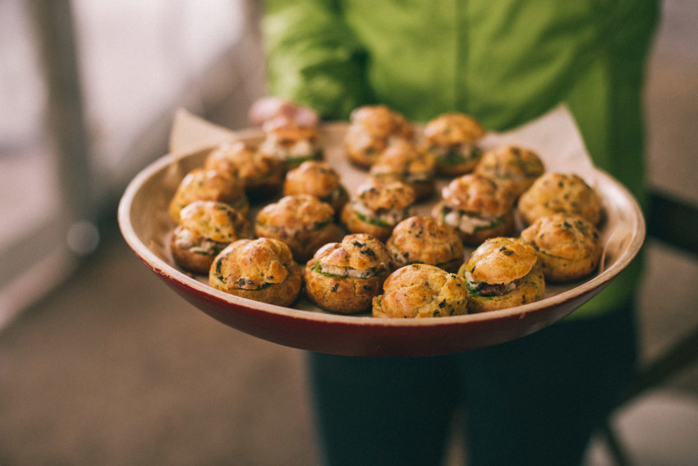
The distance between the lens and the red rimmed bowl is 503 mm.
